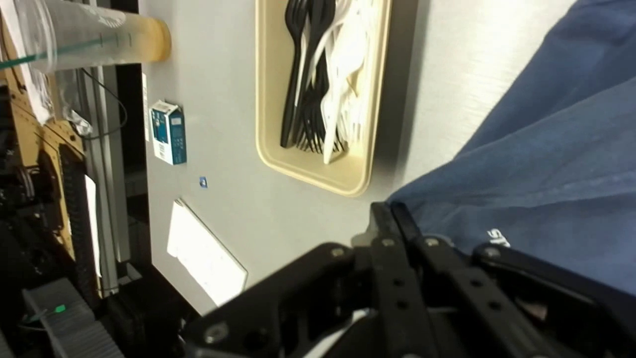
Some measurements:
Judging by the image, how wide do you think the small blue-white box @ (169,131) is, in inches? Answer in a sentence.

The small blue-white box @ (169,131) is roughly 2.3 inches across.

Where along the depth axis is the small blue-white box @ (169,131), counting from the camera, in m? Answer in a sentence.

From the lens, the small blue-white box @ (169,131) is about 0.594 metres away.

